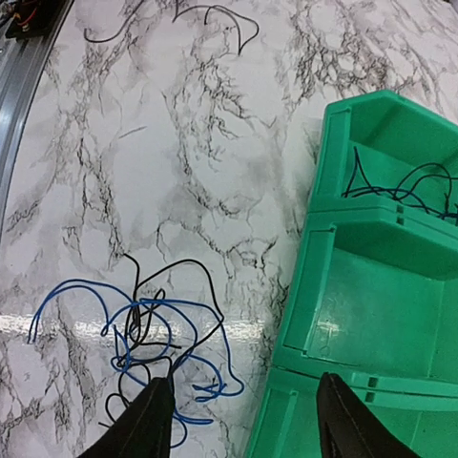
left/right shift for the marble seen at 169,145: 0.068 m to the left
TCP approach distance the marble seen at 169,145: 0.236 m
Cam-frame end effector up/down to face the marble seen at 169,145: Up
